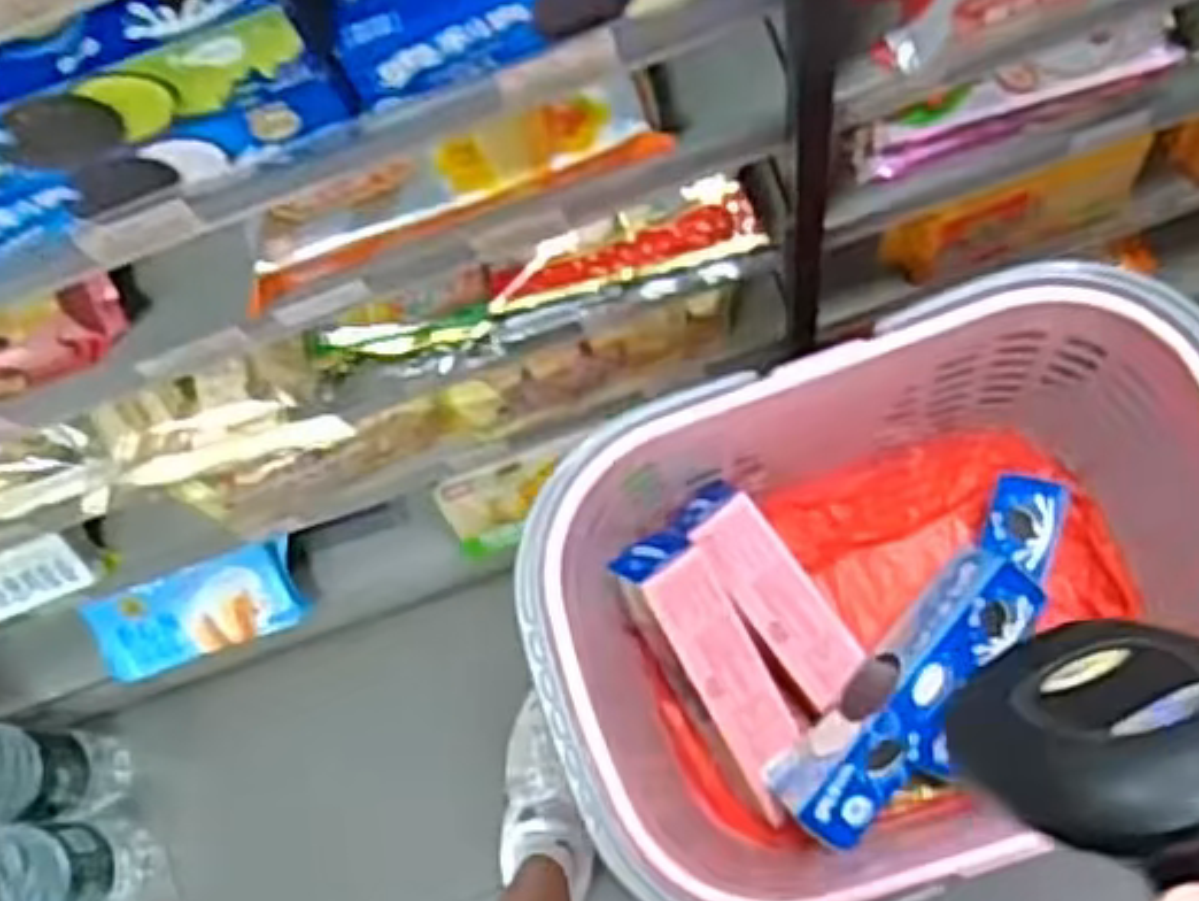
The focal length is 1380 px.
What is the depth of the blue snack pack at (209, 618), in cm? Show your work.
Opposite edges: (95, 651), (298, 579)
True size ≈ 20.9 cm
Size in the image = √((298 − 95)² + (651 − 579)²) = 215 px
Distance = focal length × true size ÷ size in the image = 1380 × 20.9 ÷ 215 = 134.1 cm
